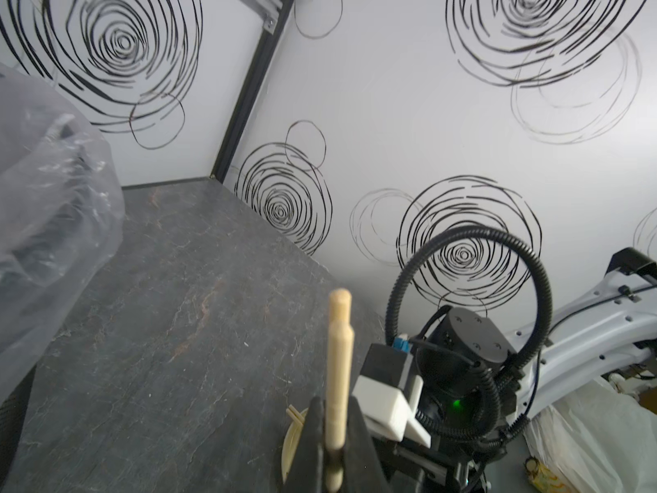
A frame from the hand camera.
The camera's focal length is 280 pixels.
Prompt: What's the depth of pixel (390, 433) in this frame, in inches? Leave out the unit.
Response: 6.6

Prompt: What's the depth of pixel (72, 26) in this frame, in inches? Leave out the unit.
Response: 15.1

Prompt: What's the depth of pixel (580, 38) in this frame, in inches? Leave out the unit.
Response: 19.6

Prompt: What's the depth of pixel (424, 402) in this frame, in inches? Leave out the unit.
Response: 9.9

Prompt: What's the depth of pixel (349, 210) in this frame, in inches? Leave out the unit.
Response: 28.8

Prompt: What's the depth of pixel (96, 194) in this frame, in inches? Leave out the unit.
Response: 5.3

